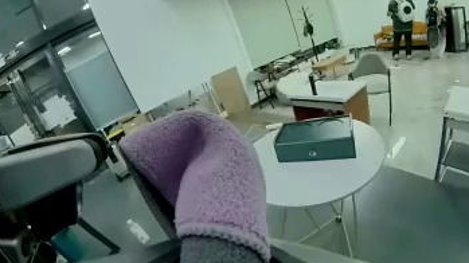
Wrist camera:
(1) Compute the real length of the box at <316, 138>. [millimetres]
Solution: 242 millimetres
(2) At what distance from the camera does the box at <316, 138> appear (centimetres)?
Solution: 58.3 centimetres
